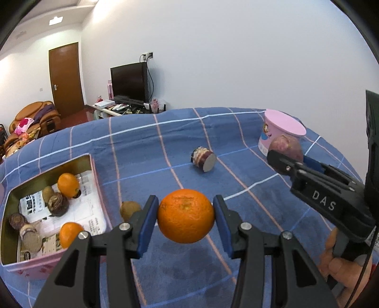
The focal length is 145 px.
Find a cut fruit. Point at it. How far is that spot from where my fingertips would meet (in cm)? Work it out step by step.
Where the fingertips would meet: at (185, 199), depth ≈ 13.1 cm
Cut fruit: at (204, 160), depth ≈ 22.1 cm
Ahead = object depth - fingertip depth = 22.1 - 13.1 = 9.0 cm
Right of the fingertips ≈ 3.0 cm
Down from the fingertips ≈ -3.8 cm
Straight-line distance = √(ahead² + right² + down²) = √(9.0² + 3.0² + (-3.8)²) = 10.2 cm
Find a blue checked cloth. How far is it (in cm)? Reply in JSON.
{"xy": [147, 147], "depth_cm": 25.3}
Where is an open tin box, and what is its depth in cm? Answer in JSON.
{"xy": [93, 170], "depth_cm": 16.6}
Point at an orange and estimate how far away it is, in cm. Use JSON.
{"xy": [186, 216], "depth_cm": 9.6}
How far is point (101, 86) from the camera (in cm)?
215.9
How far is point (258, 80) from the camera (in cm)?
77.3
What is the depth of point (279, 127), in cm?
22.1
